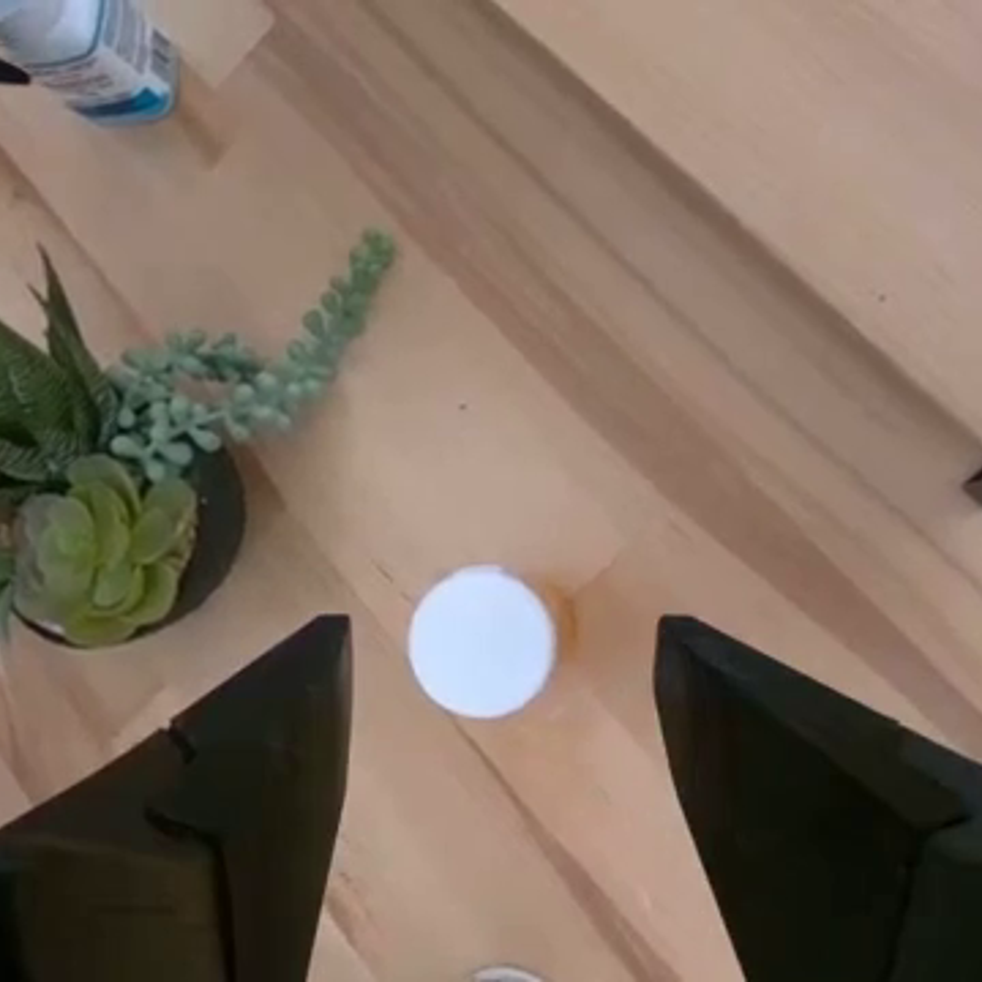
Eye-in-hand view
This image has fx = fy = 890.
Q: From the camera's view, a person staring at the white-capped bottle at pixel (88, 45) hears 'look at the white cap at pixel (481, 642)'. Which way do they turn, left or right?
A: Right
Q: Turning the picture a quarter turn clockwise, is the white-capped bottle at pixel (88, 45) then above or below the white cap at pixel (481, 642)?
A: Above
